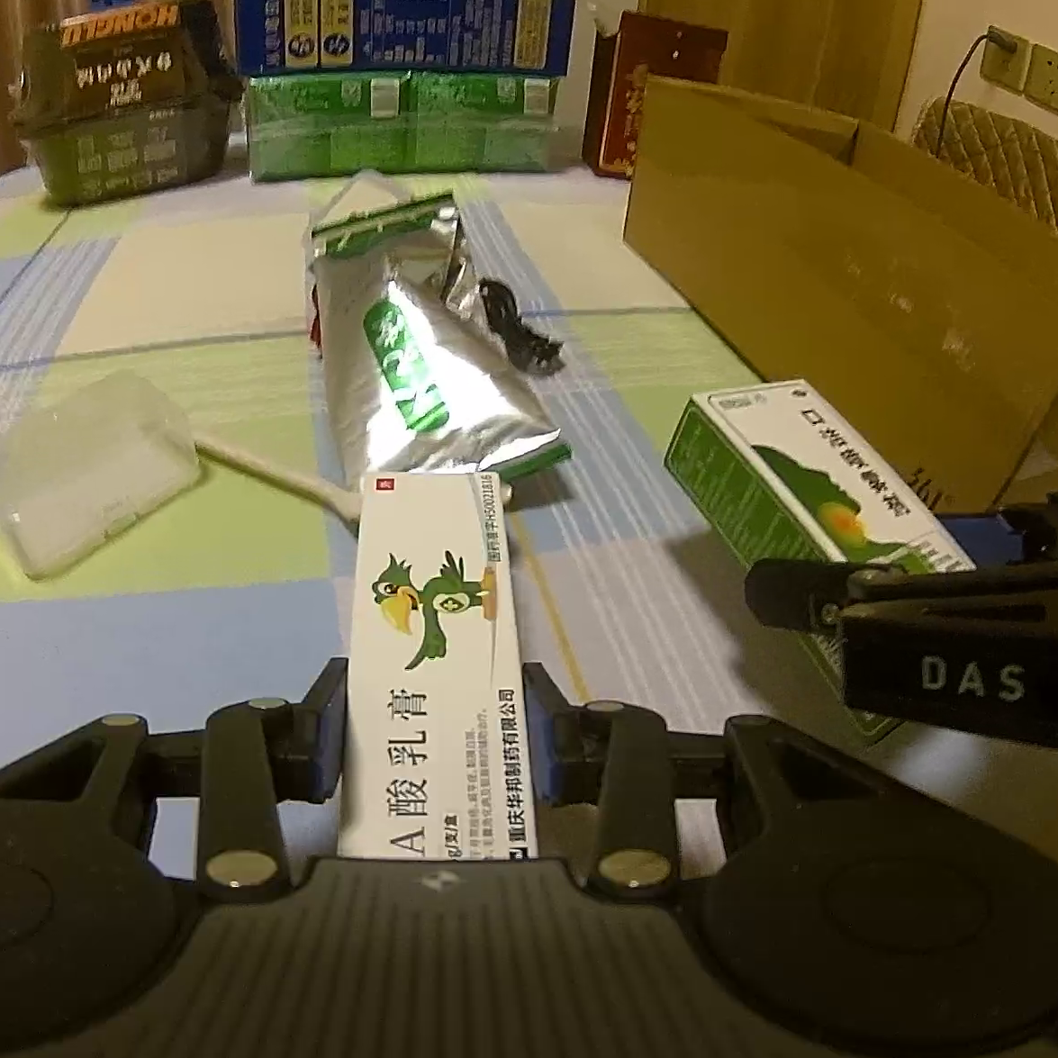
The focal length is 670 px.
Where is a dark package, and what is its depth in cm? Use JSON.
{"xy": [124, 96], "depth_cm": 41.6}
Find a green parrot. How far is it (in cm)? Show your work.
Pixel: (449, 592)
Endpoints: (387, 619), (468, 581)
Apparent size = √((468 − 387)² + (619 − 581)²) = 89 px
True size ≈ 2.1 cm
Distance = focal length × true size / apparent size = 670 × 2.1 / 89 = 15.8 cm
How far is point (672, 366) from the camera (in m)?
0.335
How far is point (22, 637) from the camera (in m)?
0.198
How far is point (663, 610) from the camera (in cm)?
22.1
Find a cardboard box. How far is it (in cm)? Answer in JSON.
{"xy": [784, 479], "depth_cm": 16.8}
